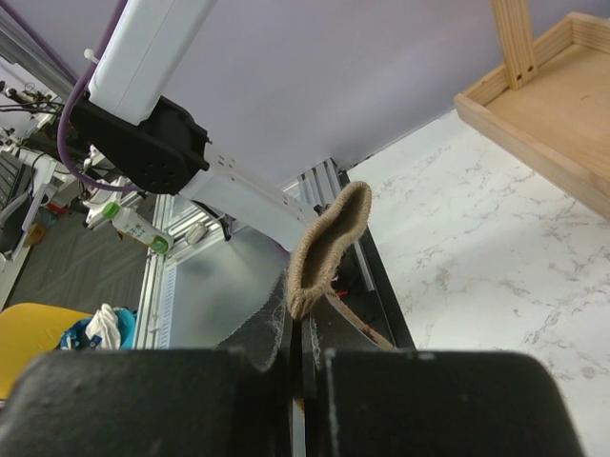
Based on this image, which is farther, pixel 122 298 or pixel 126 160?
pixel 122 298

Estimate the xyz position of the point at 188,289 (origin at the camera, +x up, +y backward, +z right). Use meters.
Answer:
(-0.143, -0.877, -0.271)

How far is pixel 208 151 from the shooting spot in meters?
0.431

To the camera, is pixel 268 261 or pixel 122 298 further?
pixel 122 298

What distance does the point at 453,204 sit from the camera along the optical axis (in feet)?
2.023

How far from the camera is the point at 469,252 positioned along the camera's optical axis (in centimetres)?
55.6

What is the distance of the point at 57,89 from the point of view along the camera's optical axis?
0.626 m

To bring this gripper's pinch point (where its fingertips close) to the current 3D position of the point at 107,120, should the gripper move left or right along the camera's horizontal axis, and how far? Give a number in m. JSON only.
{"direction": "left", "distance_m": 0.180}

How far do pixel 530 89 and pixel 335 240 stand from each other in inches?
27.66

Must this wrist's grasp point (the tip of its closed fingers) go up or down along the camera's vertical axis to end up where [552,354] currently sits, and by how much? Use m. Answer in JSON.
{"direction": "down", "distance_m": 0.127}

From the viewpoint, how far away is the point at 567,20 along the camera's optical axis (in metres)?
0.634

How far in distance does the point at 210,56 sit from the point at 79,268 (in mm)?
3143

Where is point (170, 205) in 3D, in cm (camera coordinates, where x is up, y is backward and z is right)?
(7.4, -114.5, -41.0)

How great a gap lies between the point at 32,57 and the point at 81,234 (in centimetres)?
349.5

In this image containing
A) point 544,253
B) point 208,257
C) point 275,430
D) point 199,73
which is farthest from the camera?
point 208,257

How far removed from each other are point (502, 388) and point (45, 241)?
194.75 inches

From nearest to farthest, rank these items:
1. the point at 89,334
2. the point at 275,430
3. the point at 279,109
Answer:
the point at 275,430 < the point at 279,109 < the point at 89,334

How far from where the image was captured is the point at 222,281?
82.4 cm

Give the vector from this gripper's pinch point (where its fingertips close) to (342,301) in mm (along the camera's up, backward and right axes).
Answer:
(-100, -473, 67)

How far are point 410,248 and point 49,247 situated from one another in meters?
4.378

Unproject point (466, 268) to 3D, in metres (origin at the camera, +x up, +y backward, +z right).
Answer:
(-0.058, -0.544, 0.239)

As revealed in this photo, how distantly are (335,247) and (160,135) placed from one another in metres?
0.317

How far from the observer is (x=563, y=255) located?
0.484 metres

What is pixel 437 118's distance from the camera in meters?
0.743

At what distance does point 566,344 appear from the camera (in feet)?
1.414

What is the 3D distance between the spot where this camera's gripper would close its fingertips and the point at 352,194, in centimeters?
4.0

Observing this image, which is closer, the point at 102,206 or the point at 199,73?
the point at 199,73
